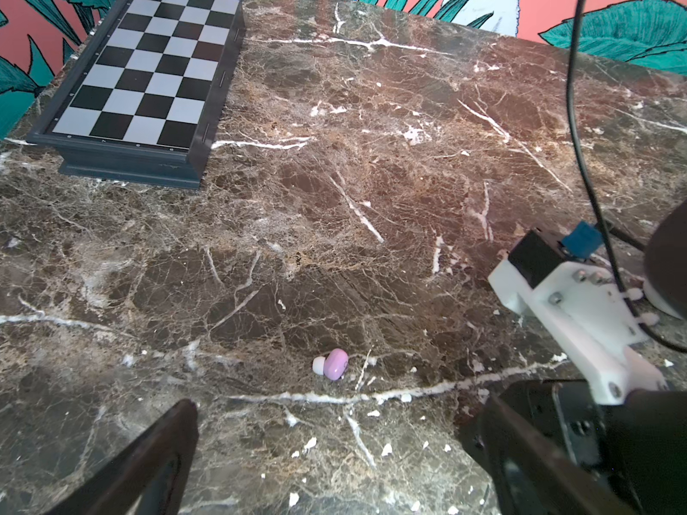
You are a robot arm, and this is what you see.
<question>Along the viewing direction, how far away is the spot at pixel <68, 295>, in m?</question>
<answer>0.220 m</answer>
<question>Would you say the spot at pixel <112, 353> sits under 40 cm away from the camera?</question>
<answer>yes</answer>
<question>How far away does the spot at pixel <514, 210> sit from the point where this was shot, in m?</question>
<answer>0.317 m</answer>
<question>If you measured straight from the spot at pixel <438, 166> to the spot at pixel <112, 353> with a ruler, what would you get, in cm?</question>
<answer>34.1 cm</answer>
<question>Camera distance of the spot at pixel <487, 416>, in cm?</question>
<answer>9.6 cm</answer>
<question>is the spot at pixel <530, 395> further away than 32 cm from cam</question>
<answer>no</answer>
